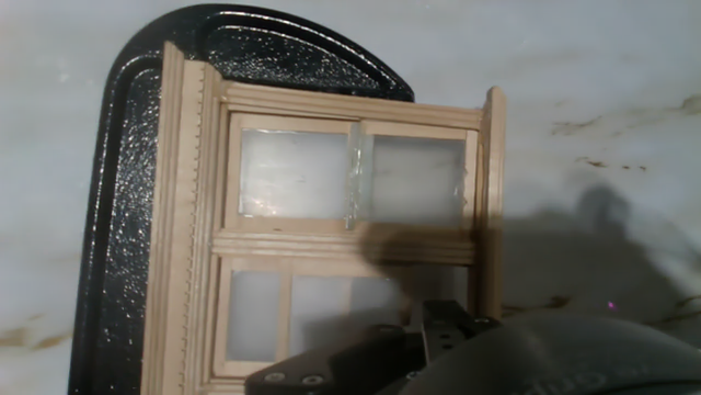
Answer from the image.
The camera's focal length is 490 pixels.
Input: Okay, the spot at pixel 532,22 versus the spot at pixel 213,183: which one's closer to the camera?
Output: The spot at pixel 213,183.
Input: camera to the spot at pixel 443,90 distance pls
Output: 255 mm.
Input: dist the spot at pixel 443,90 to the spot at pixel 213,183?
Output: 125 mm.
